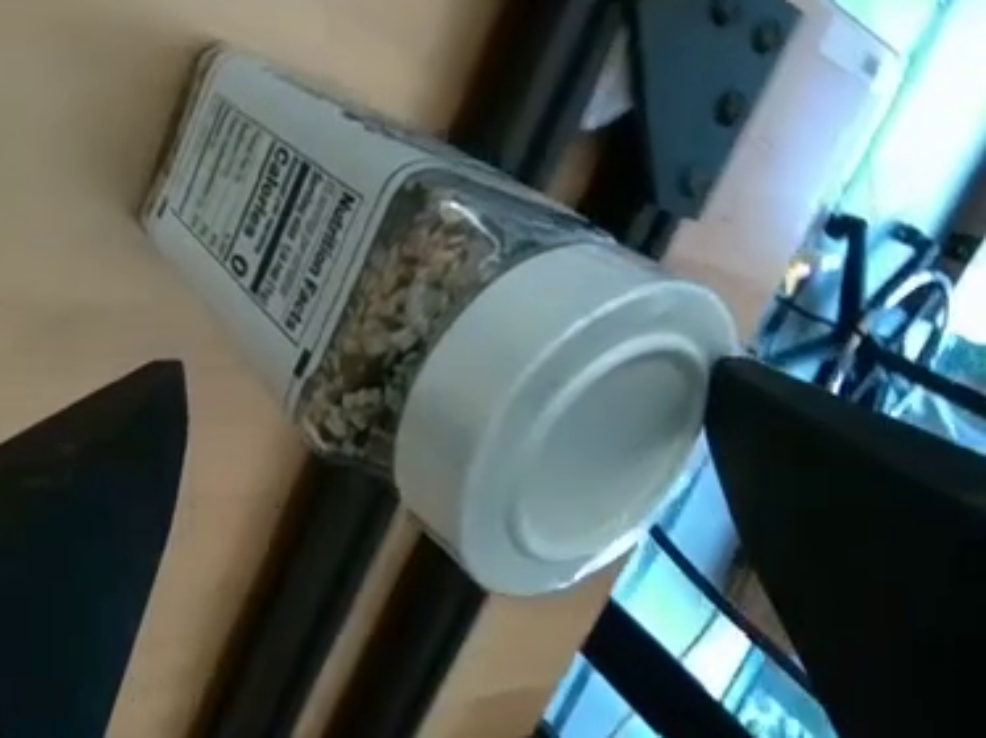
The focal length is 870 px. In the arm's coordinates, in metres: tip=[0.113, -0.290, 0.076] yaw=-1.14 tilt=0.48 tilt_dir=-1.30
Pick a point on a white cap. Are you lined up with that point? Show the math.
White cap: at (573, 425)
Spot straight below the gripper: (449, 414)
Offset right in the image ≈ 0.012 m
Offset up in the image ≈ 0.001 m
Image right, in the arm's axes = (cos(yaw), sin(yaw)) = (cos(-1.14), sin(-1.14)) = (0.418, -0.909)
Image up, in the arm's axes = (-sin(yaw), cos(yaw)) = (0.909, 0.418)
Move = offset right × image right + offset up × image up = 0.012 × (0.418, -0.909) + 0.001 × (0.909, 0.418) = (0.006, -0.010) m
New position = tip + move = (0.113, -0.290) + (0.006, -0.010) = (0.119, -0.300) m
Length of the move = √(0.006² + (-0.010)²) = 0.012 m
Lined up (within 0.02 m)? 0.012 < 0.02, so yes
